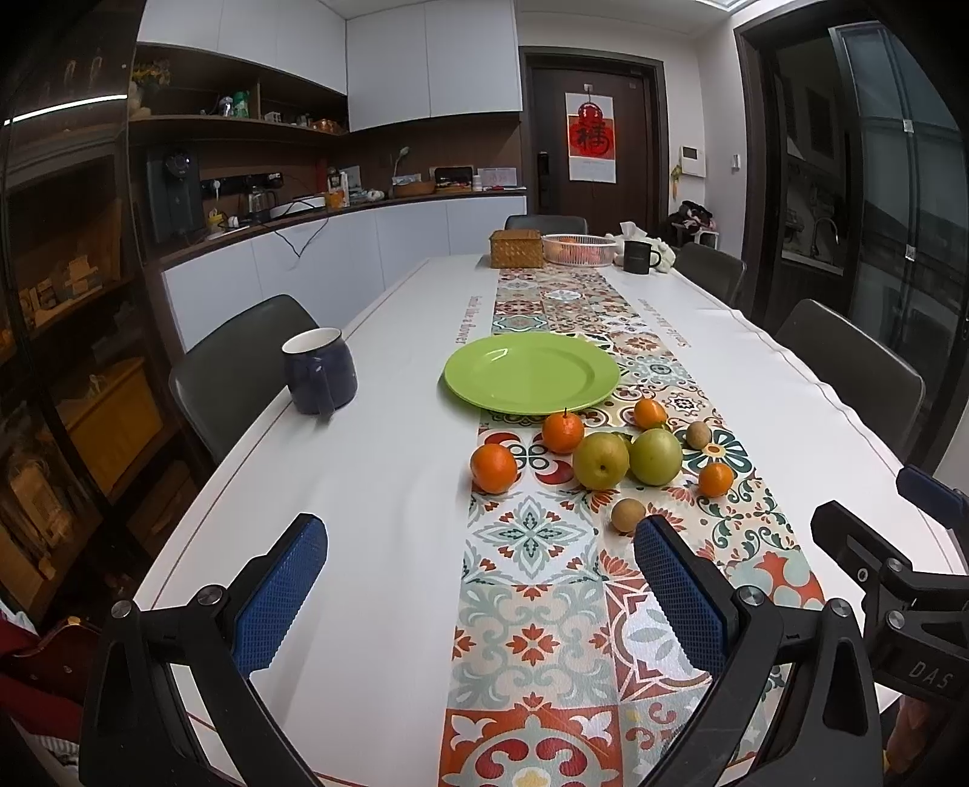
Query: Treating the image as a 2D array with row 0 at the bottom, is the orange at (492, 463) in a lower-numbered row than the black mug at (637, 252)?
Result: yes
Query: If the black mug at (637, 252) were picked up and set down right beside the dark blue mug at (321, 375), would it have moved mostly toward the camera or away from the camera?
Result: toward the camera
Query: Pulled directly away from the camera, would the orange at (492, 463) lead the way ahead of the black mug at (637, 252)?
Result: no
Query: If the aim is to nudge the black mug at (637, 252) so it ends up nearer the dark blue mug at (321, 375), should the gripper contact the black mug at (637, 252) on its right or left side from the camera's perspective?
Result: right
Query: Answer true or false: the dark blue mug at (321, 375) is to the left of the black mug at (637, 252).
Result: true
